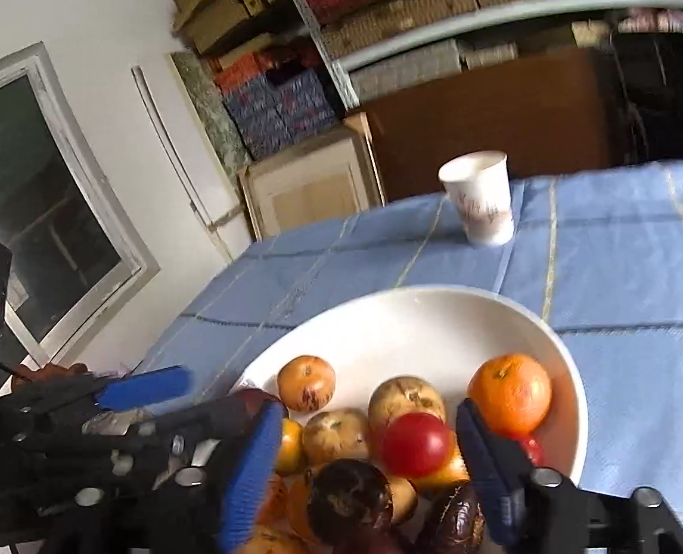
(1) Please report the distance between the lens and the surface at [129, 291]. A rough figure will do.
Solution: Around 127 centimeters
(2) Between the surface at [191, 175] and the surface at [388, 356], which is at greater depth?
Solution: The surface at [191, 175]
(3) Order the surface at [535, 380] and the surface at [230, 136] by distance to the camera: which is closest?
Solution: The surface at [535, 380]
